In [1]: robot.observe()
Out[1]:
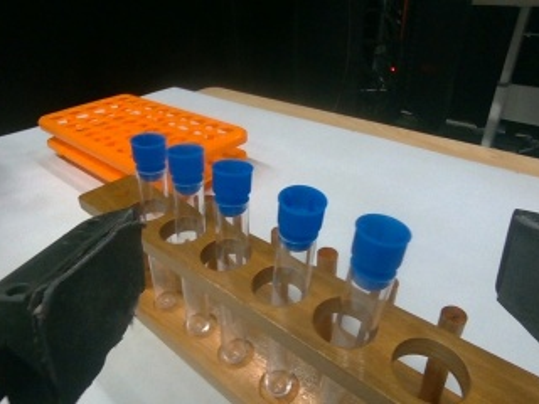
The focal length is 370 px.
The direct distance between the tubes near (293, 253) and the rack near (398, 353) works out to 4.9 cm.
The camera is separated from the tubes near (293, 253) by 12.7 cm.
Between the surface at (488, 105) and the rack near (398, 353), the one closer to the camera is the rack near (398, 353).
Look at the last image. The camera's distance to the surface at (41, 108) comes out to 108.0 cm.
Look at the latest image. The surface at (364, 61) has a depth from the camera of 195.3 cm.
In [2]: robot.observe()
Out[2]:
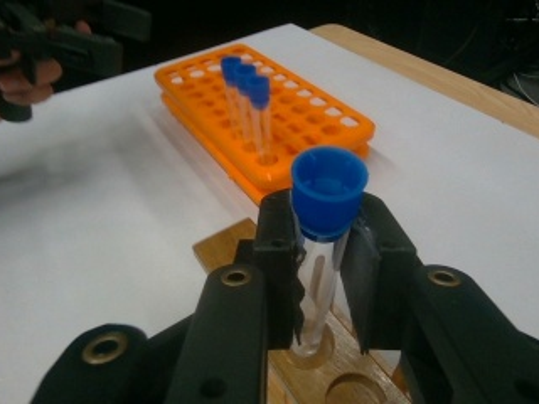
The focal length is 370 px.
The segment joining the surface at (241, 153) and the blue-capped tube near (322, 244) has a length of 23.0 cm.
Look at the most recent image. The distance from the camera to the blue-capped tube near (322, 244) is 8.1 cm.
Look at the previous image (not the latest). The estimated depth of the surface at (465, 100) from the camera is 202.0 cm.
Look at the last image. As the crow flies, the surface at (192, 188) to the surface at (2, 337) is 18.0 cm.
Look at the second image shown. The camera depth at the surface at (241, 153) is 30.3 cm.
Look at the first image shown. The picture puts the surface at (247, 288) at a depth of 14.4 cm.
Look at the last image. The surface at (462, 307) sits 6.0 cm from the camera.
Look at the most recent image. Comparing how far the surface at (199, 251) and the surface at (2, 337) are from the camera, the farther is the surface at (2, 337).
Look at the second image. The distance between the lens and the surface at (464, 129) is 38.6 cm.
